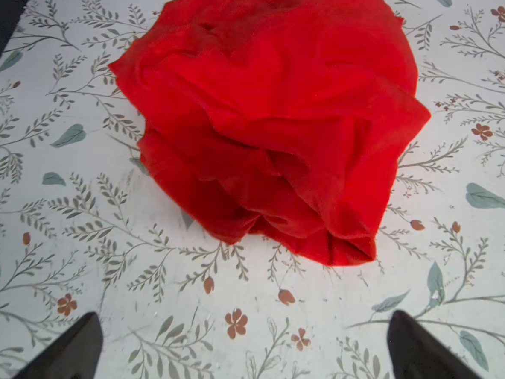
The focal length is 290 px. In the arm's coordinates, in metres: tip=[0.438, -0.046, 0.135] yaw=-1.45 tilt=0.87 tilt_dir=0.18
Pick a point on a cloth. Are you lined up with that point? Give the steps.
Cloth: pixel (270, 83)
Going straight down, the gripper lands at: (253, 311)
Gap right in the image: about 0.016 m
Gap up in the image: about 0.123 m
Image right, in the arm's axes = (cos(yaw), sin(yaw)) = (cos(-1.45), sin(-1.45)) = (0.121, -0.993)
Image up, in the arm's axes = (-sin(yaw), cos(yaw)) = (0.993, 0.121)
Move = gap right * image right + gap up * image up = 0.016 * (0.121, -0.993) + 0.123 * (0.993, 0.121) = (0.124, -0.001) m
New position = tip + move = (0.438, -0.046) + (0.124, -0.001) = (0.562, -0.047) m
Distance to move = sqrt(0.124^2 + (-0.001)^2) = 0.124 m
Lined up (within 0.02 m)? 0.124 >= 0.02, so no
